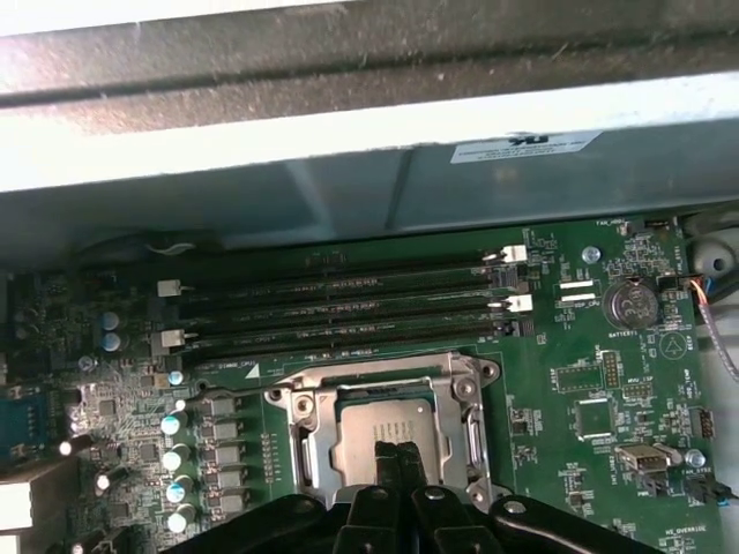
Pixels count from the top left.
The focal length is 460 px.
Which of the spot at (x=558, y=530) and the board @ (x=601, y=463) is at the front, depth-wise? -> the spot at (x=558, y=530)
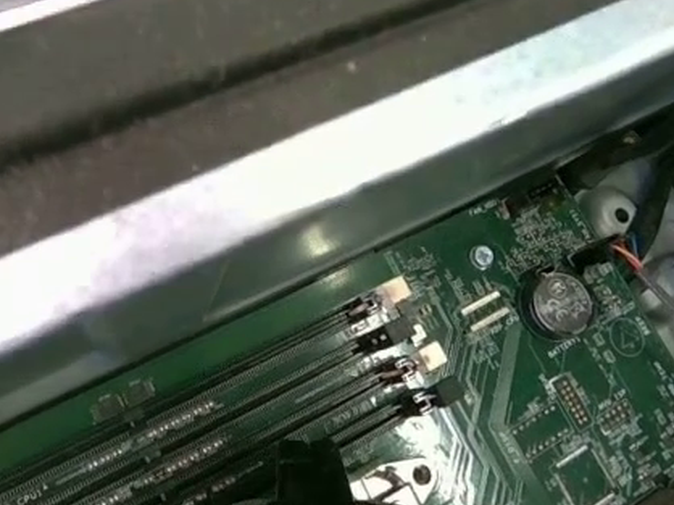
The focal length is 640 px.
Which of the spot at (x=344, y=242) and the case wall @ (x=241, y=192) is at the front, depth-wise? -> the case wall @ (x=241, y=192)
